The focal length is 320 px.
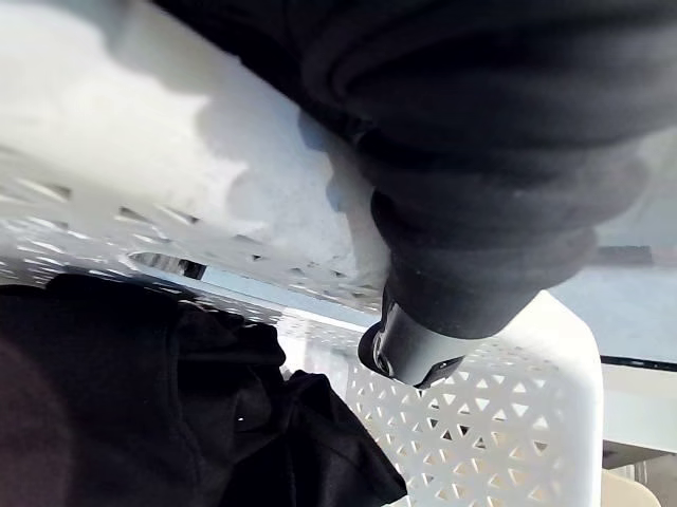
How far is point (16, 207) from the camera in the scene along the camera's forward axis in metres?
0.07

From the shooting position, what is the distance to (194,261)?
3.98 inches

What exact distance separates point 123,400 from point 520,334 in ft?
0.48

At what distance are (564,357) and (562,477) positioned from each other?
0.206ft

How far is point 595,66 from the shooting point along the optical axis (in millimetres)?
40

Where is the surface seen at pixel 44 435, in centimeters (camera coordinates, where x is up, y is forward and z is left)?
(-5.2, 9.7, 9.2)

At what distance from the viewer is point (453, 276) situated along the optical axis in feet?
0.23

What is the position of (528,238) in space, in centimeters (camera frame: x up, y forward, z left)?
(0.5, 6.4, -3.6)

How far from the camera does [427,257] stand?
69 millimetres

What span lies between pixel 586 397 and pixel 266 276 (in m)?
0.17

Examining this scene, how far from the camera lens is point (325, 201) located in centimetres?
7.0

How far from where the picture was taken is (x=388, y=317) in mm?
92

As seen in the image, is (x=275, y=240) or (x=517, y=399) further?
(x=517, y=399)

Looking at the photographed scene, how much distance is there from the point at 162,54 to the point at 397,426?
9.68 inches

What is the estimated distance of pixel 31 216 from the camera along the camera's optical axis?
74 mm

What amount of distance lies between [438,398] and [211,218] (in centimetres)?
20.3

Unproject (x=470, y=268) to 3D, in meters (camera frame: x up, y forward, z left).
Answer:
(-0.001, 0.069, -0.026)

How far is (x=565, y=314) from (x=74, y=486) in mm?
191

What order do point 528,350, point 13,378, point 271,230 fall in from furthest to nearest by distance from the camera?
point 528,350 > point 13,378 > point 271,230

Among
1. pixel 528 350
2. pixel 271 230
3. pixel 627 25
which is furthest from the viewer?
pixel 528 350

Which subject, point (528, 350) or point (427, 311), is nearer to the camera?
point (427, 311)

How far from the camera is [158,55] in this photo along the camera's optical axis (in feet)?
0.14
